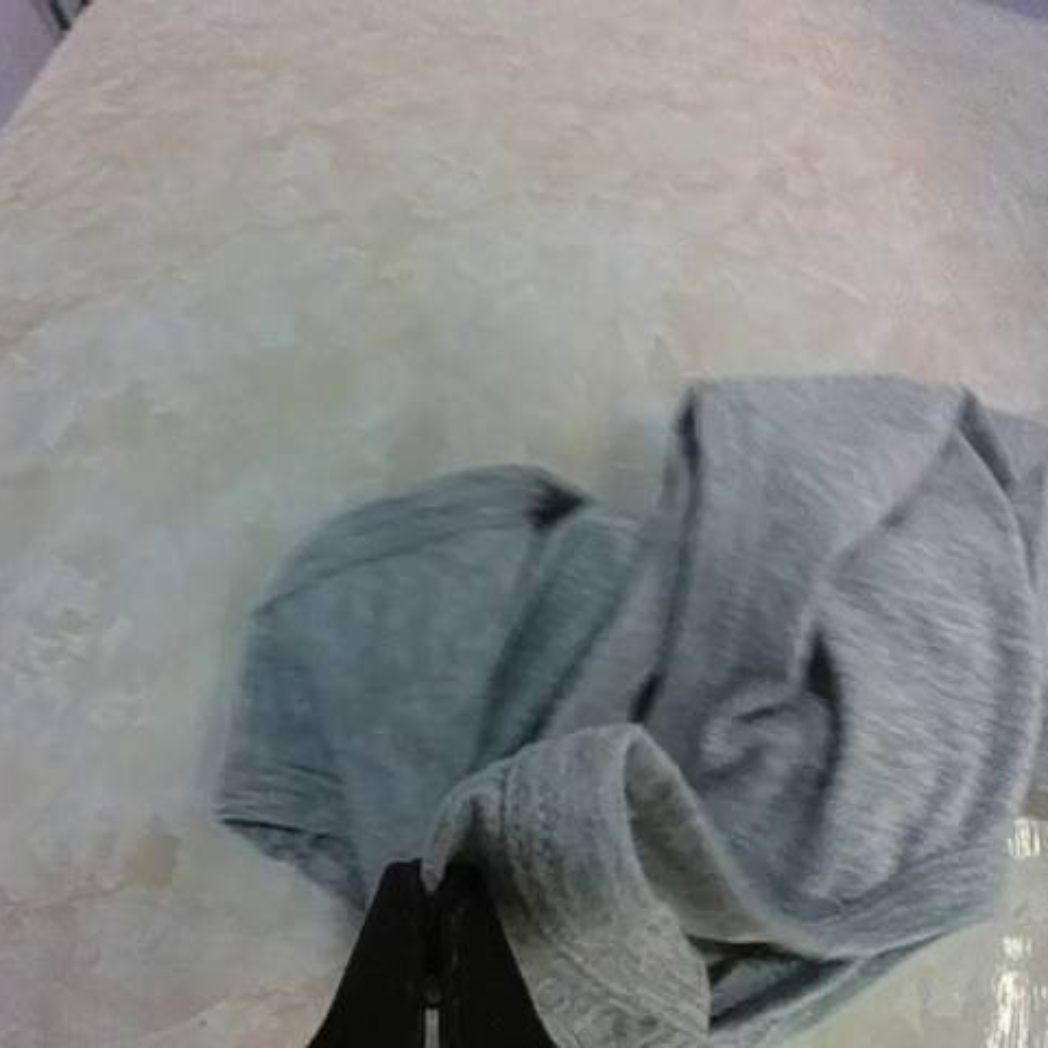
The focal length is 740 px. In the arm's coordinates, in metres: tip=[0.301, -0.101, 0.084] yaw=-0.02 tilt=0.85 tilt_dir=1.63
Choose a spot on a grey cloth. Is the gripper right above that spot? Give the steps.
Grey cloth: at (723, 730)
Going straight down, the gripper lands at: (431, 897)
Gap right in the picture ~ 0.063 m
Gap up in the picture ~ 0.030 m
Picture right, in the arm's axes = (cos(yaw), sin(yaw)) = (cos(-0.02), sin(-0.02)) = (1.000, -0.020)
Picture up, in the arm's axes = (-sin(yaw), cos(yaw)) = (0.020, 1.000)
Move = gap right * picture right + gap up * picture up = 0.063 * (1.000, -0.020) + 0.030 * (0.020, 1.000) = (0.064, 0.029) m
Target = tip + move = (0.301, -0.101) + (0.064, 0.029) = (0.365, -0.072) m
Length of the move = sqrt(0.064**2 + 0.029**2) = 0.070 m
Lined up (within 0.02 m)? 0.070 >= 0.02, so no
